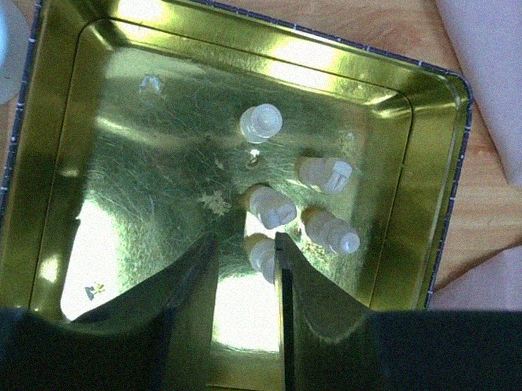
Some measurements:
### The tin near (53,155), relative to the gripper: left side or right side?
Left!

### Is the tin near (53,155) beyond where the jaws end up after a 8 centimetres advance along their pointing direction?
No.

